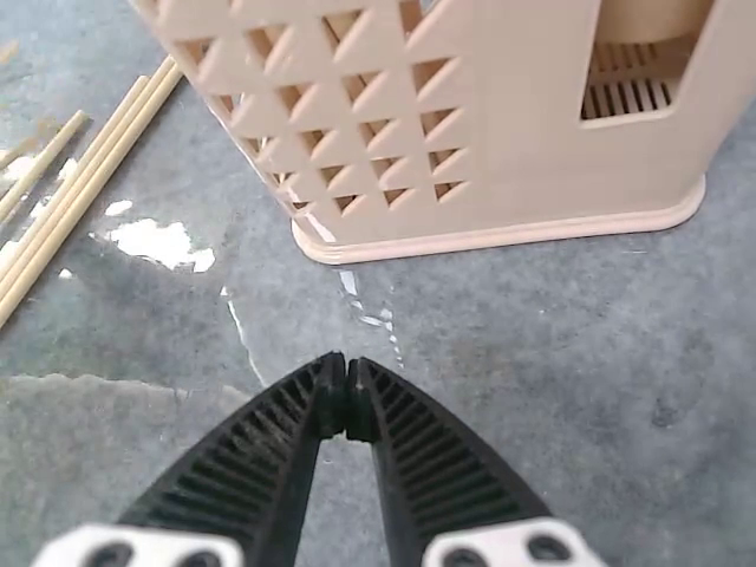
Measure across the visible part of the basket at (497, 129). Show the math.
Physical span ≈ 13.0 cm
Edges: (228, 132), (728, 132)
Span in the image = 728 - 228 = 500 px
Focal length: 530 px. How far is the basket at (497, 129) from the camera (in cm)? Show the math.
Depth = focal length · physical span / span in the image = 530 · 13.0 / 500 = 13.8 cm
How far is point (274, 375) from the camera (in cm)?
18.6
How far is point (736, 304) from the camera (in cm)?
16.6
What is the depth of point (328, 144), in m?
0.139
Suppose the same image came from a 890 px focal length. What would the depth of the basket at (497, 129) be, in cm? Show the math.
Depth = focal length · physical span / span in the image = 890 · 13.0 / 500 = 23.1 cm
